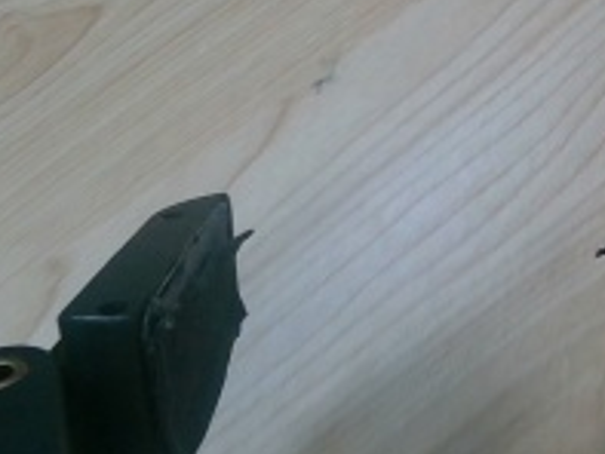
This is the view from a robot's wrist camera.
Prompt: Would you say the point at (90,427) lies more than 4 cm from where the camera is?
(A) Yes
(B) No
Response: (A) Yes

